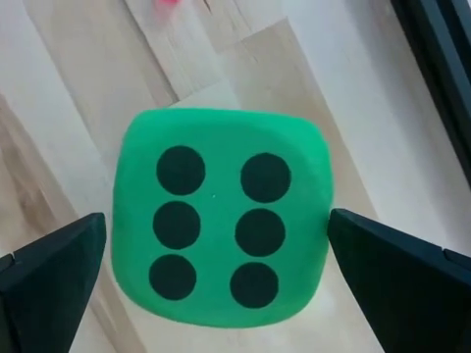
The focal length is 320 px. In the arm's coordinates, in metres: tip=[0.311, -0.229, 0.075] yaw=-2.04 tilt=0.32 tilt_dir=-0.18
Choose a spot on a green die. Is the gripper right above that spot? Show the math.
Green die: at (223, 189)
Going straight down, the gripper lands at: (224, 230)
Error right in the image ~ -0.001 m
Error up in the image ~ 0.014 m
Image right, in the arm's axes = (cos(yaw), sin(yaw)) = (cos(-2.04), sin(-2.04)) = (-0.452, -0.892)
Image up, in the arm's axes = (-sin(yaw), cos(yaw)) = (0.892, -0.452)
Move = error right * image right + error up * image up = -0.001 * (-0.452, -0.892) + 0.014 * (0.892, -0.452) = (0.013, -0.005) m
Goal = tip + move = (0.311, -0.229) + (0.013, -0.005) = (0.324, -0.234) m
Length of the move = sqrt(0.013**2 + (-0.005)**2) = 0.014 m
Lined up (within 0.02 m)? 0.014 < 0.02, so yes
